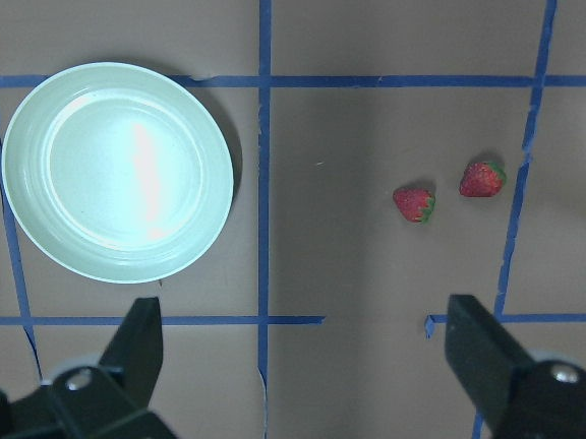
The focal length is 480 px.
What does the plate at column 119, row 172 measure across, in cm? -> 19.8 cm
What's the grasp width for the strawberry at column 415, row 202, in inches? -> 1.2 in
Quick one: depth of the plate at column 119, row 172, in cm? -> 42.9 cm
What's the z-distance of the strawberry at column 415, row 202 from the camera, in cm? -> 41.9 cm
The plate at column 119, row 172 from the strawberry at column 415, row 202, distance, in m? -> 0.265 m
